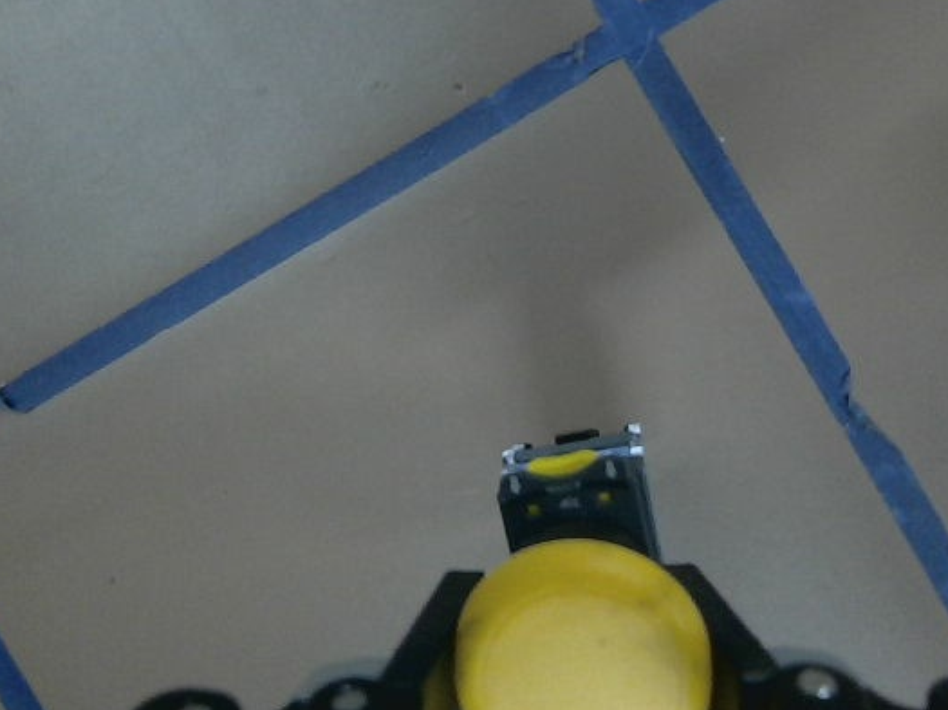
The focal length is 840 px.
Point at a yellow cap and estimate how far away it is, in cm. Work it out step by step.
Position in the image: (584, 645)
Opposite edges: (457, 642), (708, 642)
Size in pixels = 708 - 457 = 251 px
Physical size ≈ 3.9 cm
Distance = focal length × physical size / size in pixels = 840 × 3.9 / 251 = 13.1 cm
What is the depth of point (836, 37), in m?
0.214
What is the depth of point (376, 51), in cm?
22.5
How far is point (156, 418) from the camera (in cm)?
23.6
